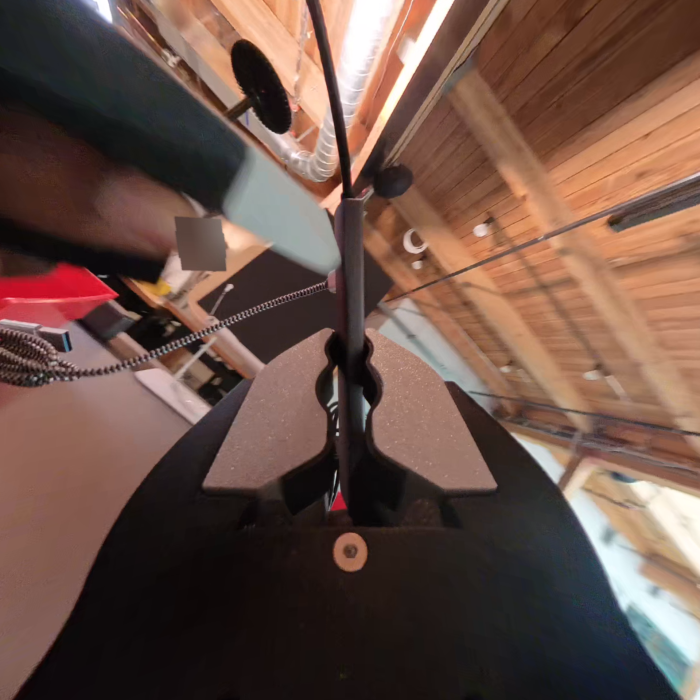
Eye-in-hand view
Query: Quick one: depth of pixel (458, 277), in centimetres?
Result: 360.3
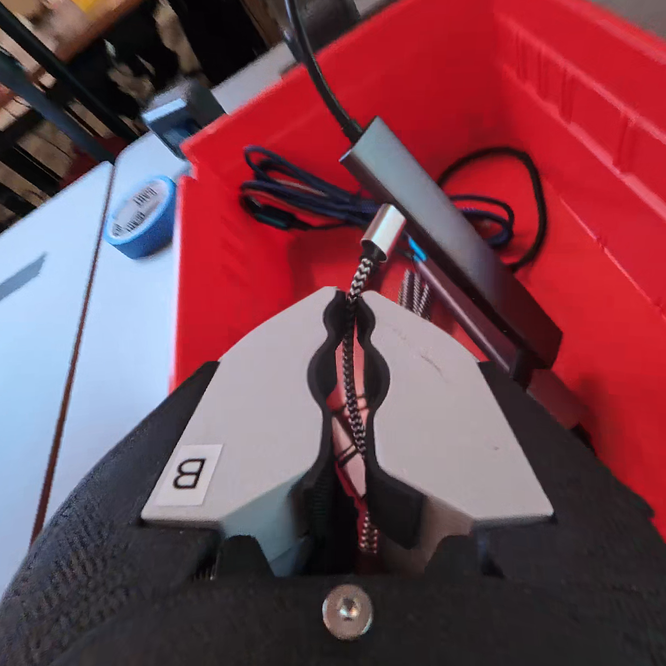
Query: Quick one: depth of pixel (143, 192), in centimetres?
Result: 47.8
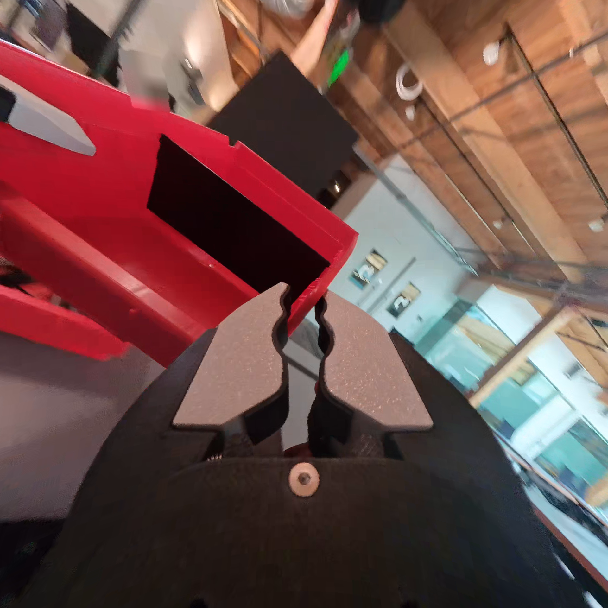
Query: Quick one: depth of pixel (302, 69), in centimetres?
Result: 241.2
